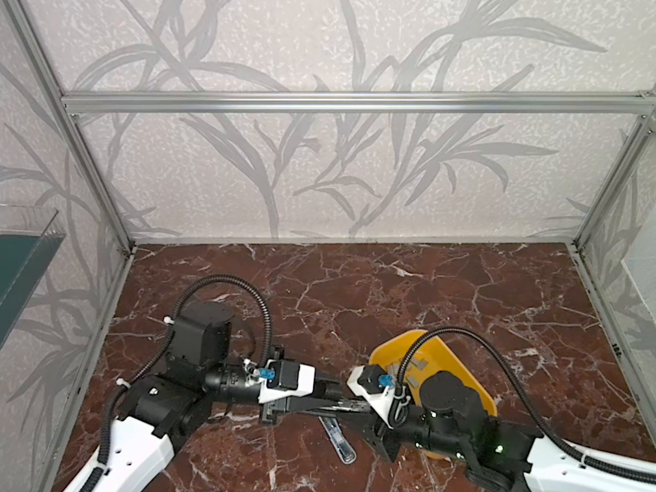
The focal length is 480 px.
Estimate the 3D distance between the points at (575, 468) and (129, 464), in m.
0.474
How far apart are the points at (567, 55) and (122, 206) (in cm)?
103.7
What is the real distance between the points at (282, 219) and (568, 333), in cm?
72.7
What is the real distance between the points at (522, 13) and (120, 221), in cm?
99.5
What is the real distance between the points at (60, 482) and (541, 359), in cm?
97.0
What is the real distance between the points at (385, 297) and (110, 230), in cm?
69.8
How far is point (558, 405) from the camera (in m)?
0.957
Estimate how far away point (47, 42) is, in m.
0.878
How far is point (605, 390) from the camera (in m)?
0.977
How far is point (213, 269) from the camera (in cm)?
118.1
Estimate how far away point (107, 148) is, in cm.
105.8
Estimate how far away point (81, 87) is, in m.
0.949
